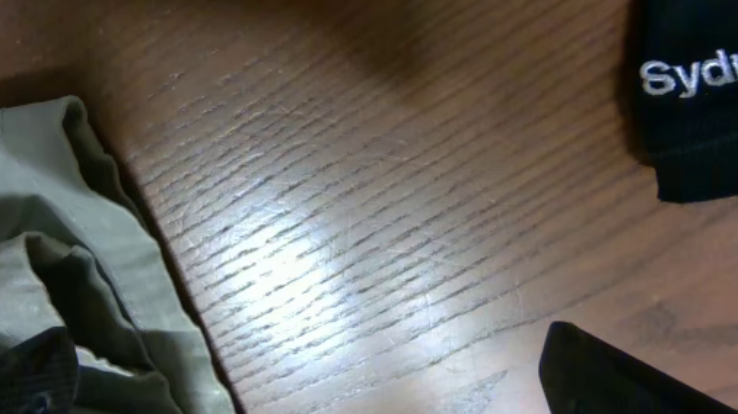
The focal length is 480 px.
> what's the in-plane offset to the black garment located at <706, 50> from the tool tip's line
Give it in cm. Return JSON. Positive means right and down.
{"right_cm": 10, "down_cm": -5}
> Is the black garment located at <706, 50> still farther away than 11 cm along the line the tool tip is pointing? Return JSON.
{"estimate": false}
